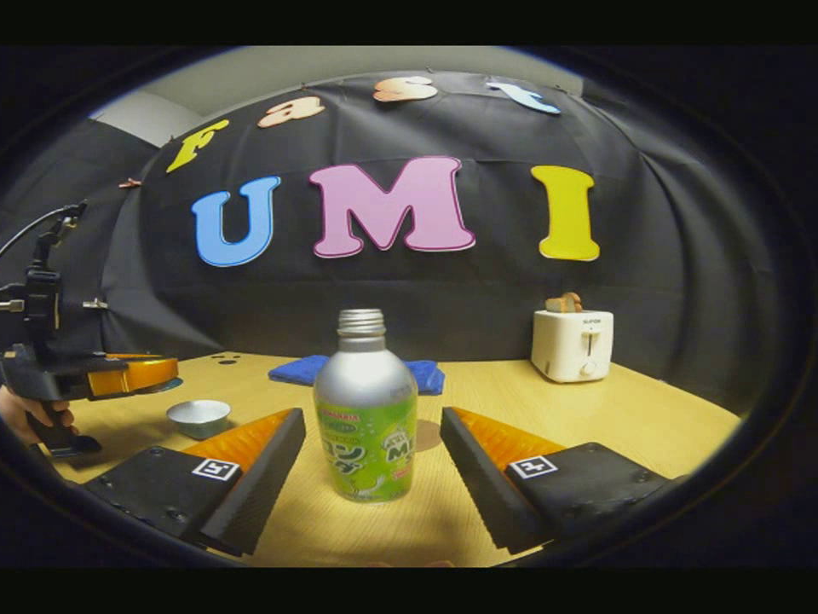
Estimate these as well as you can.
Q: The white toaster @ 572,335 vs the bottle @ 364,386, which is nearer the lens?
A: The bottle, I think.
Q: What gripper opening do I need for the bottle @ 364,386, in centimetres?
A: It's about 6.2 centimetres across.
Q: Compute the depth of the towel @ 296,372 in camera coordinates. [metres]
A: It's 0.553 metres away.
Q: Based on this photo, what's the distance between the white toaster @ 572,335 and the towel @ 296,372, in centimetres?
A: That's roughly 55.2 centimetres.
